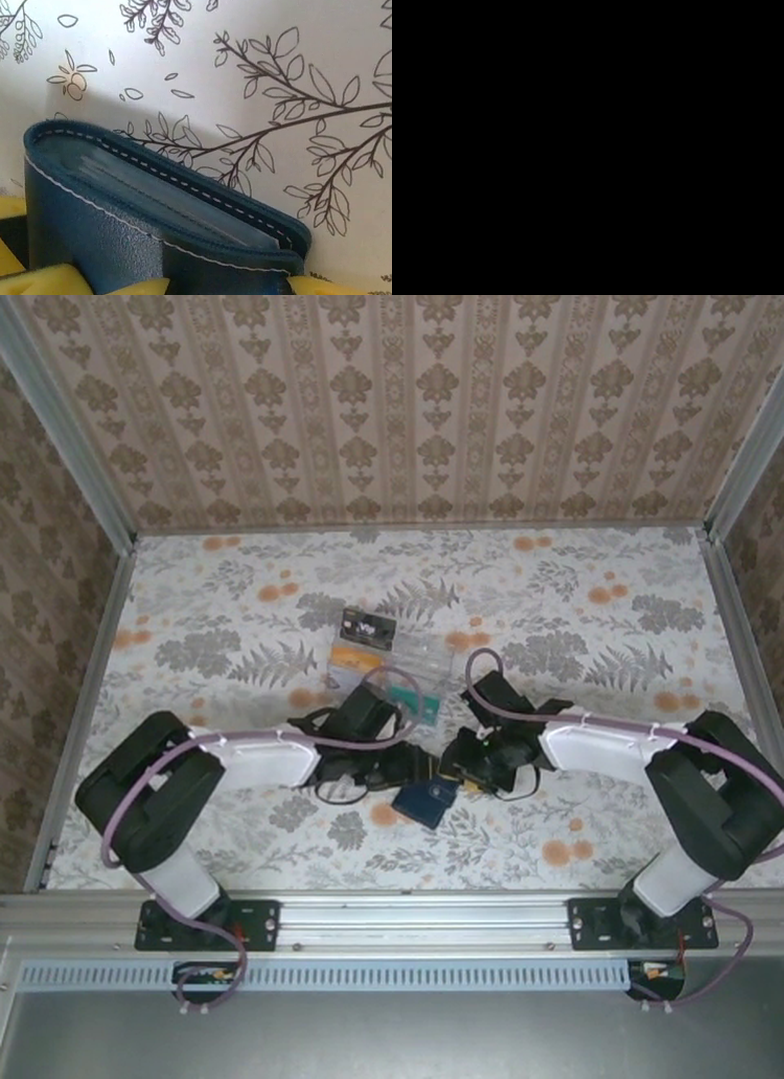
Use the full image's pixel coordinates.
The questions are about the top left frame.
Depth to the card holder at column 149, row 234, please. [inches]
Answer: Approximately 3.6 inches
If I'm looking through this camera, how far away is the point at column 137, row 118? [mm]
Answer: Approximately 101 millimeters
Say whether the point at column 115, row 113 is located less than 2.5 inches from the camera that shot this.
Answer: No
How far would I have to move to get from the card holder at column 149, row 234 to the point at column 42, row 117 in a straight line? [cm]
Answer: Approximately 5.4 centimeters
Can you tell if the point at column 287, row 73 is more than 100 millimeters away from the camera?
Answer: No
